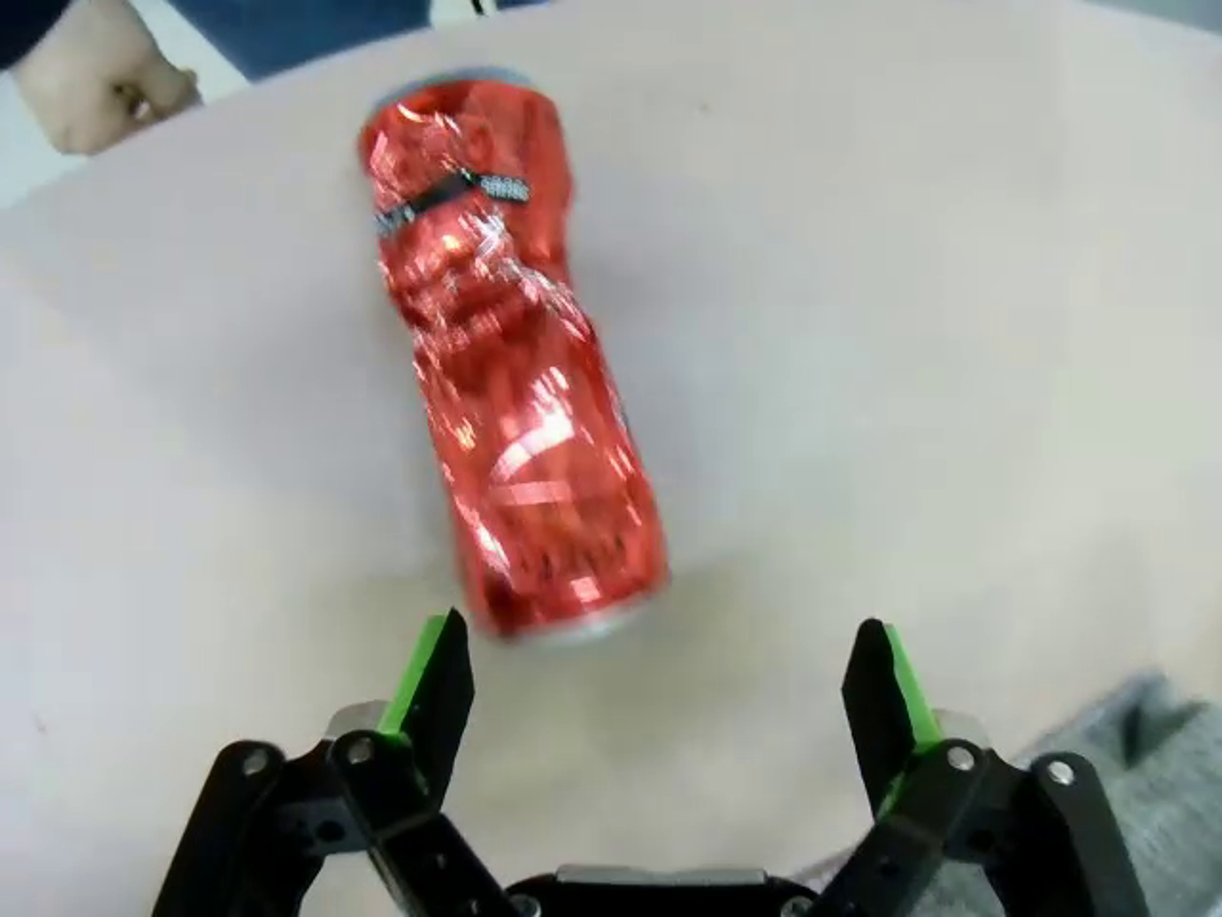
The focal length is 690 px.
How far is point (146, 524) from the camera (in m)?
0.18
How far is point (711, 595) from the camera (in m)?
0.20
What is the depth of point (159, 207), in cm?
16.8
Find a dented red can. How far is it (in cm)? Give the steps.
Position in the image: (514, 449)
Endpoints: (417, 376), (595, 331)
Apparent size = √((595 - 417)² + (376 - 331)²) = 184 px
Real size ≈ 4.1 cm
Depth = focal length · real size / apparent size = 690 · 4.1 / 184 = 15.4 cm
